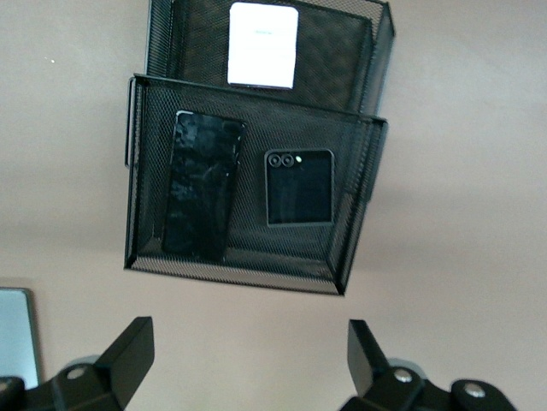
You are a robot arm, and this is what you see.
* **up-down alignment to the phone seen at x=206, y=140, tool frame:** up by 10.6 cm
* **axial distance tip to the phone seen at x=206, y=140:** 19.0 cm
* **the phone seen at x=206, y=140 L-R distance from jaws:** left by 5.9 cm
